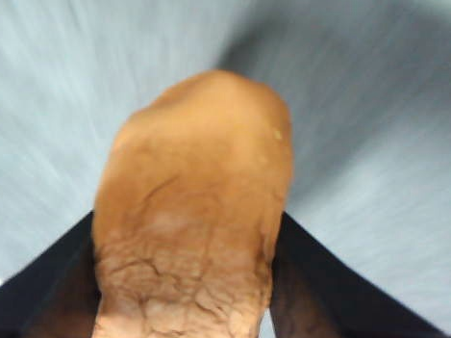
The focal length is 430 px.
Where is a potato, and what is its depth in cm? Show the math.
Pixel: (191, 211)
Edge pixels: (95, 207), (283, 210)
Size in pixels = sqrt((283 - 95)**2 + (210 - 207)**2) = 188 px
Real size ~ 4.2 cm
Distance from the camera = focal length * real size / size in pixels = 430 * 4.2 / 188 = 9.6 cm
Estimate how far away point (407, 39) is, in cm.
13.9
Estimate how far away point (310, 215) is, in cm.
16.9
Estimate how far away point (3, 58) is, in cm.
18.3
